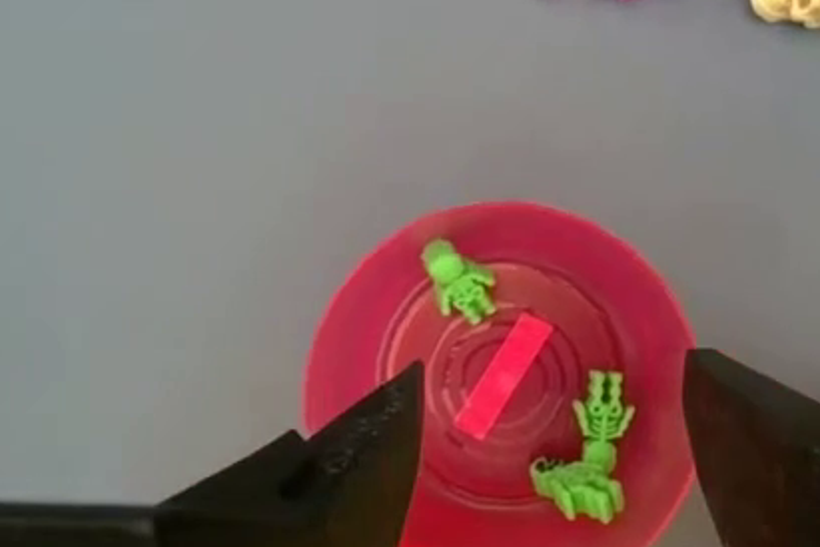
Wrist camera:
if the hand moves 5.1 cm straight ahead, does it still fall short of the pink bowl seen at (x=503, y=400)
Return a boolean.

True

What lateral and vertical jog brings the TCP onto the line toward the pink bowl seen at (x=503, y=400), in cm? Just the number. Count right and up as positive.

[-0.2, -6.7]

